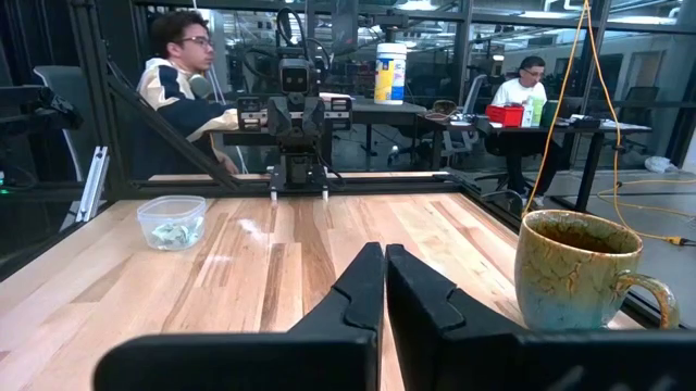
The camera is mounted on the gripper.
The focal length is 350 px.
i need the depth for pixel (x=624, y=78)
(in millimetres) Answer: Roughly 3826 mm.
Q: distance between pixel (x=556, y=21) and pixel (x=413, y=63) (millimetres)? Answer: roughly 1518 mm
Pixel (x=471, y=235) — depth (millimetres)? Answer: I'd say 588 mm.
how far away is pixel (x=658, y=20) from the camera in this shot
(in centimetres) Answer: Close to 379.5 cm.
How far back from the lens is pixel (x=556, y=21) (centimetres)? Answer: It's roughly 350.6 cm from the lens.
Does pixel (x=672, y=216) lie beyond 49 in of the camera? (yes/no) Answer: Yes.
